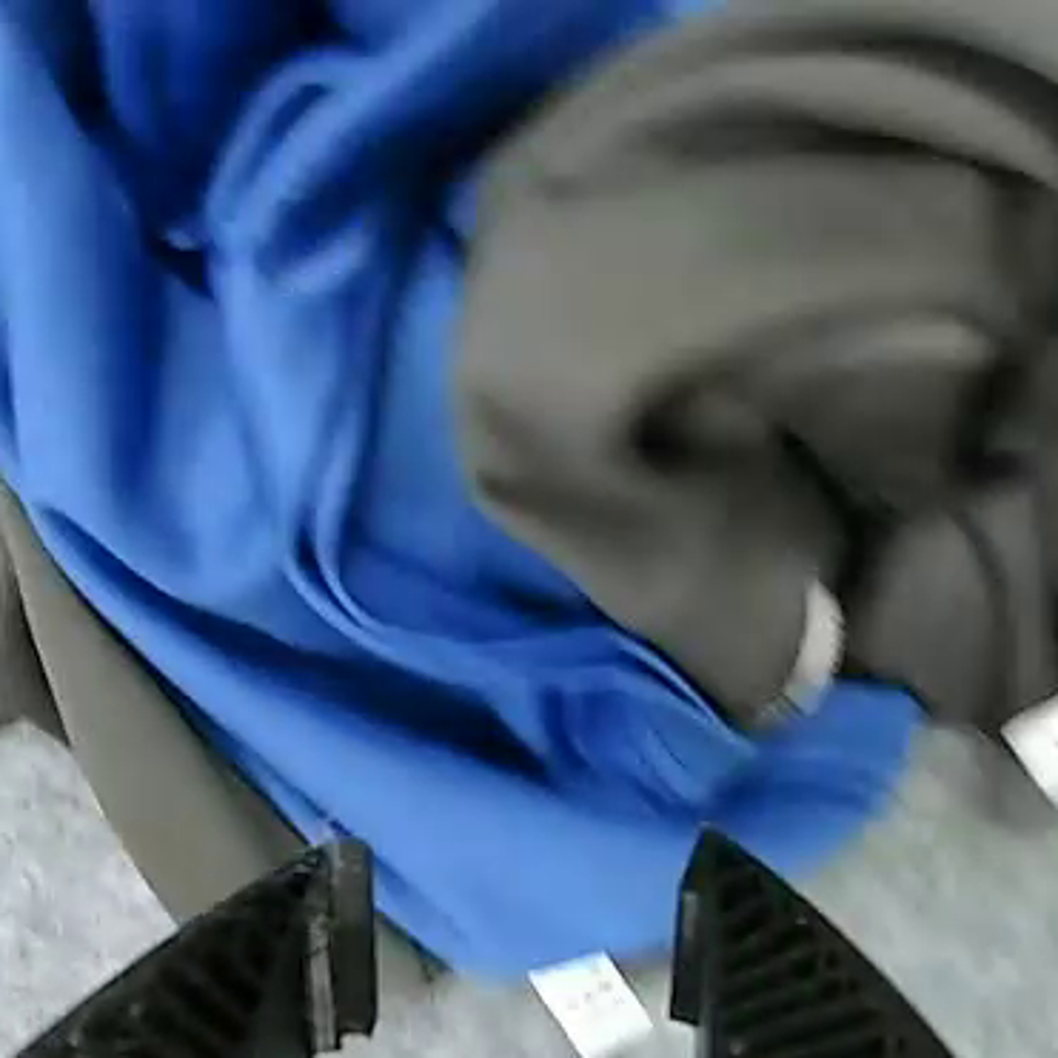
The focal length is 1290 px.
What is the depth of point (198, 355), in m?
0.197
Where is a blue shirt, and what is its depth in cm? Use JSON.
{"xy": [258, 517], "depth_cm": 19.7}
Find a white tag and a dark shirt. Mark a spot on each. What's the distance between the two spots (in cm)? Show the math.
White tag: at (594, 1005), depth ≈ 23.9 cm
Dark shirt: at (879, 369), depth ≈ 17.1 cm
Offset across the image ≈ 10.5 cm
Depth offset = 23.9 - 17.1 = 6.8 cm
Distance = √(offset across the image² + depth offset²) = √(10.5² + 6.8²) = 12.5 cm
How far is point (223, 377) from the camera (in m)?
0.197
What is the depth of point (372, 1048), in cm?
24.4
